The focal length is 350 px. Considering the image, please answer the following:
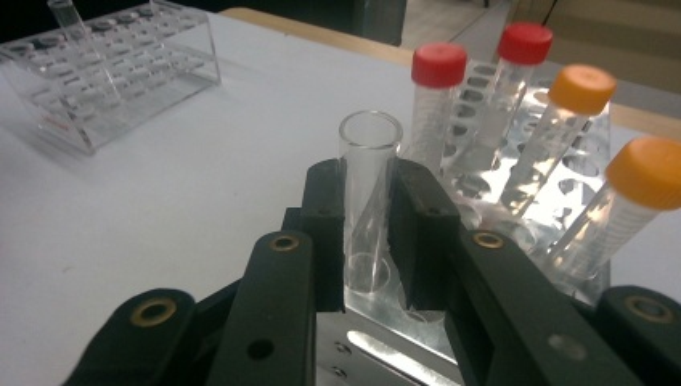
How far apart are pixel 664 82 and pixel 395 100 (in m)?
1.30

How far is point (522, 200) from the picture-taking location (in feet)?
0.54

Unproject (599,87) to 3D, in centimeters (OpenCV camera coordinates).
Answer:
(9.8, -3.9, 13.0)

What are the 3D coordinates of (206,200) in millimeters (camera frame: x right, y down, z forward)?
(-99, 5, 258)

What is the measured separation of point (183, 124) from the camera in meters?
0.33

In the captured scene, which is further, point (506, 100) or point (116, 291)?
point (116, 291)

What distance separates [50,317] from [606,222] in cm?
26.4

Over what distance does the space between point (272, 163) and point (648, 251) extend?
28.3 cm

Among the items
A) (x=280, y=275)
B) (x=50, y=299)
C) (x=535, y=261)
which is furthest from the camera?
(x=50, y=299)

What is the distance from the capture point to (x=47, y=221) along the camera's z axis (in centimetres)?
23.8

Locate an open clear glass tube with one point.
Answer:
(368, 209)

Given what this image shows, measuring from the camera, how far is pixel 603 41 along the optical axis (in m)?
1.18

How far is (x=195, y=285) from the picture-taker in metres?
0.21

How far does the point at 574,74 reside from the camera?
0.445 feet

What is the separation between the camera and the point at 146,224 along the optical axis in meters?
0.24

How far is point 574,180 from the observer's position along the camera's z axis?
0.574 feet

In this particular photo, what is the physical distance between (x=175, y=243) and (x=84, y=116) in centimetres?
14.2

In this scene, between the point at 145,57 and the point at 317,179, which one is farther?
the point at 145,57
